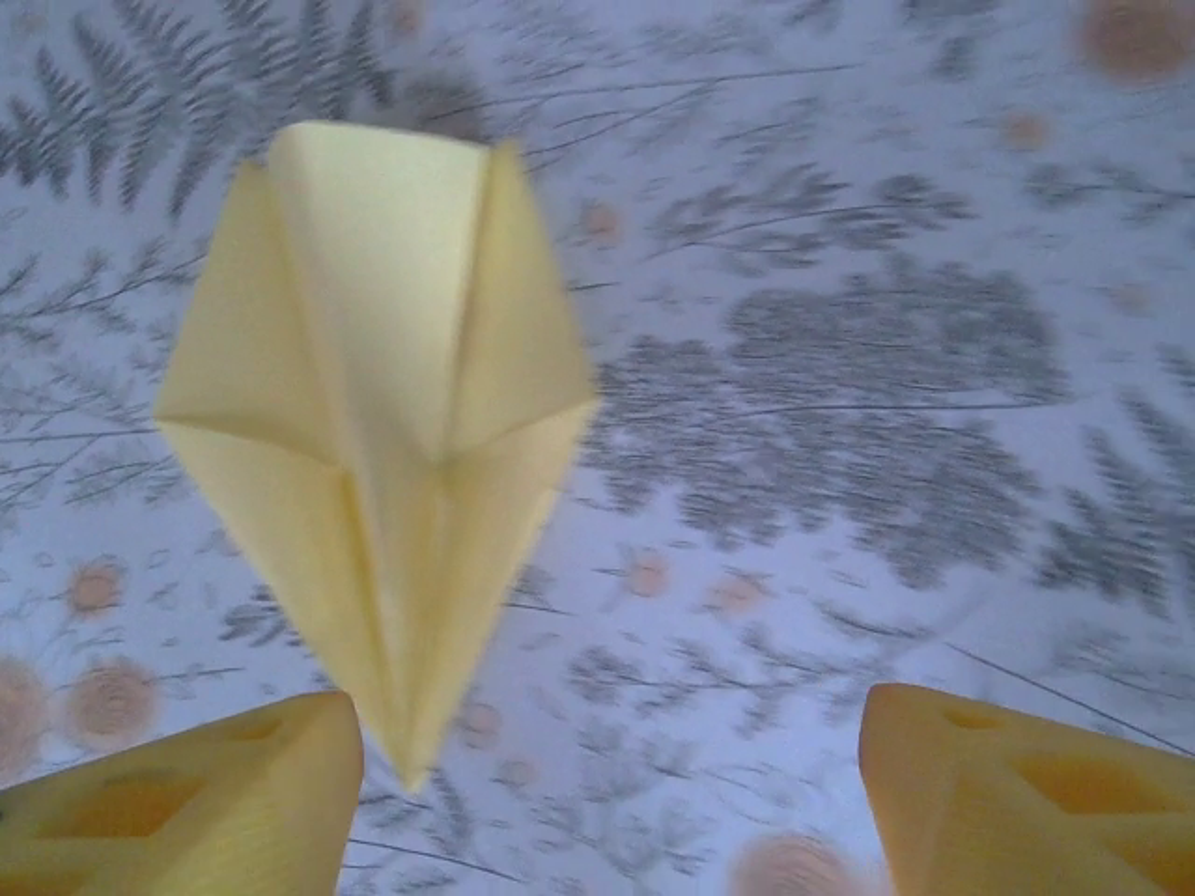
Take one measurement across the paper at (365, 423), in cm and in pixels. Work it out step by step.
Physical size ~ 12.1 cm
Edge pixels: (179, 340), (549, 505)
Size in pixels = sqrt((549 - 179)**2 + (505 - 340)**2) = 405 px
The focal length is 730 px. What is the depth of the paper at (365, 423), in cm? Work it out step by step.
Distance = focal length * physical size / size in pixels = 730 * 12.1 / 405 = 21.8 cm
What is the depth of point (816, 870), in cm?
21.4
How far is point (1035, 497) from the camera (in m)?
0.23
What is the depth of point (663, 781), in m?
0.22
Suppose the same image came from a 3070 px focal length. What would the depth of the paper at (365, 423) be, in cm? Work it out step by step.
Distance = focal length * physical size / size in pixels = 3070 * 12.1 / 405 = 91.7 cm
